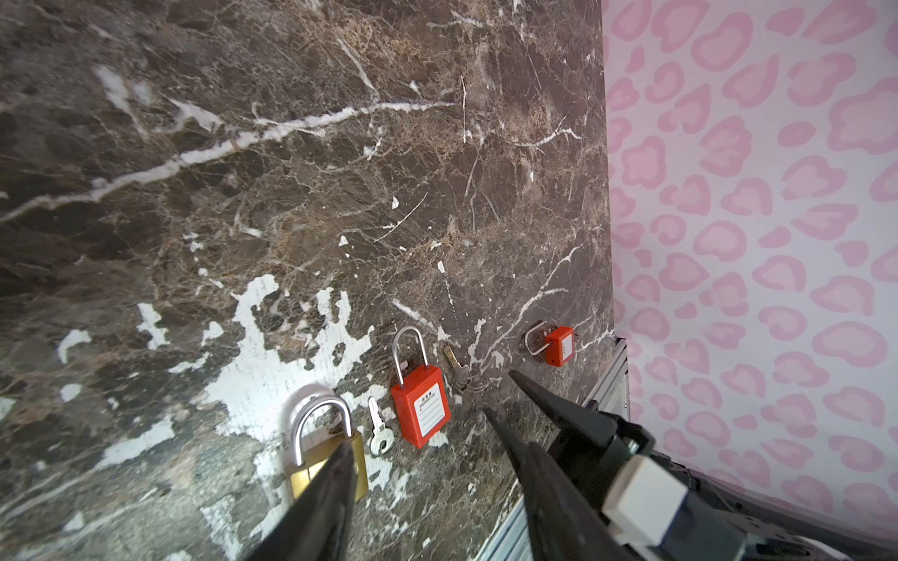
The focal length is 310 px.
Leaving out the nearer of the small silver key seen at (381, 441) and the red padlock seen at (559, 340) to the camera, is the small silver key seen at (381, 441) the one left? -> no
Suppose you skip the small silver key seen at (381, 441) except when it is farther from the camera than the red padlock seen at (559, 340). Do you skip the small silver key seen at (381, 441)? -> yes
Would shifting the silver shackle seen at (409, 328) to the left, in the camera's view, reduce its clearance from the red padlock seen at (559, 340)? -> no
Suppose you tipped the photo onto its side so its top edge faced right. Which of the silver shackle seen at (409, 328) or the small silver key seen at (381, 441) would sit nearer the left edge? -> the small silver key
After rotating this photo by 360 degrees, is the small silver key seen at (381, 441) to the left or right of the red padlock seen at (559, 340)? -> left
